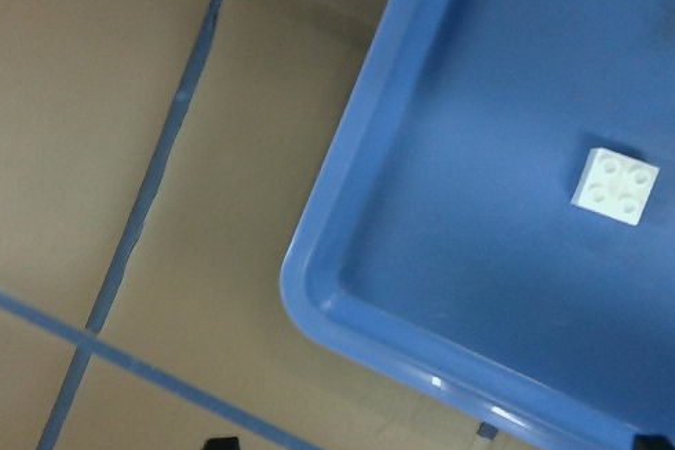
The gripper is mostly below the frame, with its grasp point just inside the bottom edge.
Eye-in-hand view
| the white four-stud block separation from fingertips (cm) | 22.7 |
